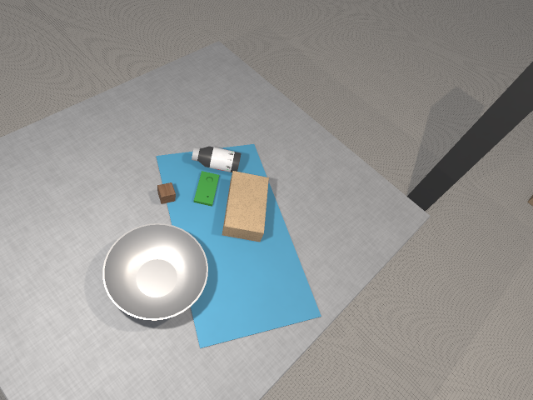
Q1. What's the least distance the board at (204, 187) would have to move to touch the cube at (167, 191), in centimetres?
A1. 3.9 cm

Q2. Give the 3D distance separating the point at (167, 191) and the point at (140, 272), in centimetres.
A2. 17.8 cm

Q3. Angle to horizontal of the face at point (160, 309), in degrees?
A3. 38°

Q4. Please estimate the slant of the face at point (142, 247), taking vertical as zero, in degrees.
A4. 54°

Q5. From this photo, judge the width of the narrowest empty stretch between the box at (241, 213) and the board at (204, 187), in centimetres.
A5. 2.7 cm

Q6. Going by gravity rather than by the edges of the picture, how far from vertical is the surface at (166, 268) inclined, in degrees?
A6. 90°

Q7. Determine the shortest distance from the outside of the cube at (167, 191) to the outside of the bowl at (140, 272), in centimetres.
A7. 7.6 cm

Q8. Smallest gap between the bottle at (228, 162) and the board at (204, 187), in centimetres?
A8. 1.1 cm

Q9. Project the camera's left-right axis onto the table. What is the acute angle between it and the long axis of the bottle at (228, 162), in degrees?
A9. 6°

